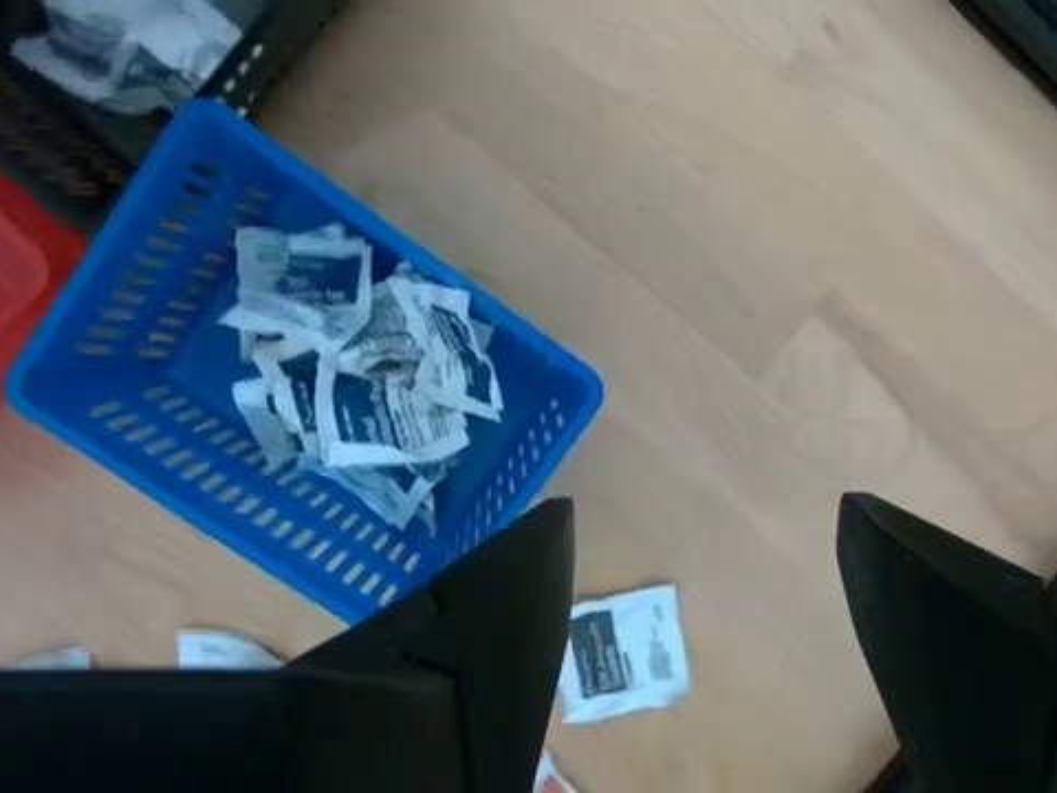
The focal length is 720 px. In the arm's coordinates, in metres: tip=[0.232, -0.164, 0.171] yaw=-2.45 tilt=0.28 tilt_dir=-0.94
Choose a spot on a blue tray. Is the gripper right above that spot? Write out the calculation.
Blue tray: pixel (304, 419)
Going straight down, the gripper lands at: (655, 413)
Offset right in the image ≈ -0.117 m
Offset up in the image ≈ 0.003 m
Image right, in the arm's axes = (cos(yaw), sin(yaw)) = (cos(-2.45), sin(-2.45)) = (-0.770, -0.638)
Image up, in the arm's axes = (-sin(yaw), cos(yaw)) = (0.638, -0.770)
Move = offset right × image right + offset up × image up = -0.117 × (-0.770, -0.638) + 0.003 × (0.638, -0.770) = (0.092, 0.072) m
Target = tip + move = (0.232, -0.164) + (0.092, 0.072) = (0.324, -0.092) m
Length of the move = √(0.092² + 0.072²) = 0.117 m
Lined up (within 0.02 m)? 0.117 ≥ 0.02, so no
